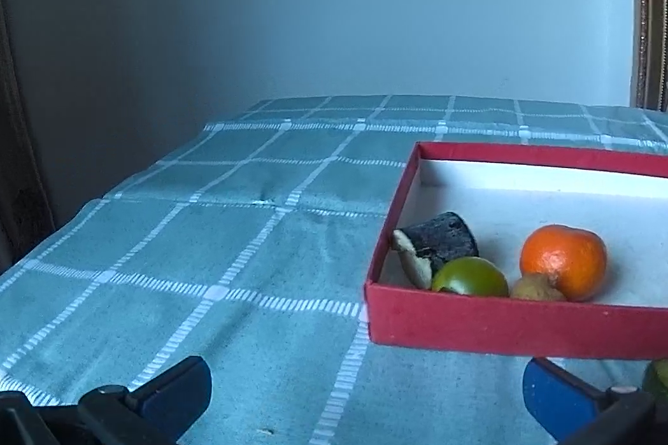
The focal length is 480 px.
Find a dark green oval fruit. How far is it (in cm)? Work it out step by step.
Pixel: (471, 274)
Edge pixels: (435, 274), (504, 277)
Size in the image = √((504 − 435)² + (277 − 274)²) = 69 px
True size ≈ 3.2 cm
Distance = focal length × true size / size in the image = 480 × 3.2 / 69 = 22.3 cm
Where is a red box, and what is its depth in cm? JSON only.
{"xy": [659, 208], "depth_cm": 30.8}
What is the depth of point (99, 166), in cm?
87.2
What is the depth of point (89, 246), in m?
0.319
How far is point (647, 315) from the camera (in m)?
0.171
